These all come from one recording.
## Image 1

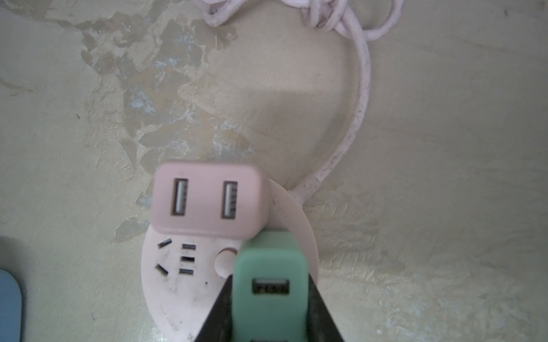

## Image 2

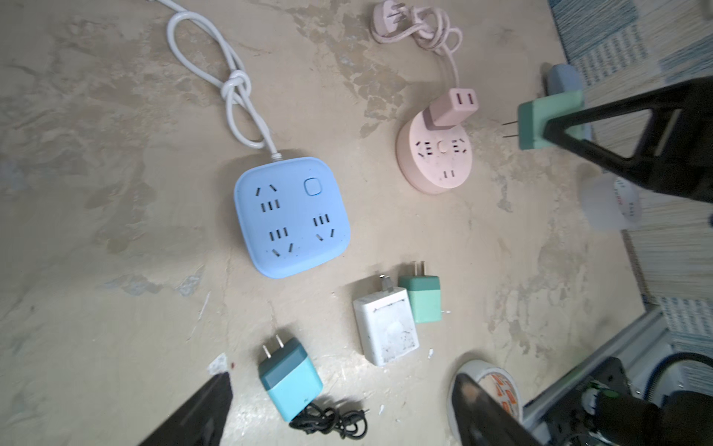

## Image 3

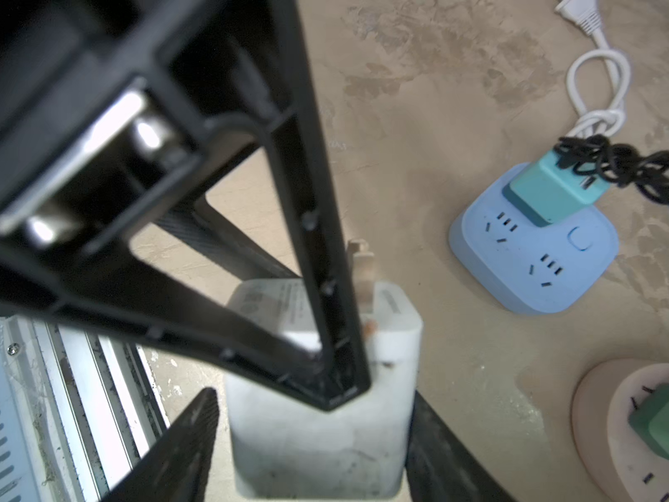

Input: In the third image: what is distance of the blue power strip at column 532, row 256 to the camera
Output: 231 millimetres.
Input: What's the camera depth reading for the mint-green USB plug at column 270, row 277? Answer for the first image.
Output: 71 millimetres.
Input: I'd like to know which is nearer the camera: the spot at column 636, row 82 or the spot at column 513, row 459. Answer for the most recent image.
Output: The spot at column 513, row 459.
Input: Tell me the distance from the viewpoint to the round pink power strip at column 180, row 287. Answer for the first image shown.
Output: 114 millimetres.
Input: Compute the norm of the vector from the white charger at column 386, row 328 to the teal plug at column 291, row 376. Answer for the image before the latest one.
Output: 95 millimetres.
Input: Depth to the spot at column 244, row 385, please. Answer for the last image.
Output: 72 millimetres.
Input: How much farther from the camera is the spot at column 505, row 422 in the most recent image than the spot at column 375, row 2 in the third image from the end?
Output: 75 millimetres.
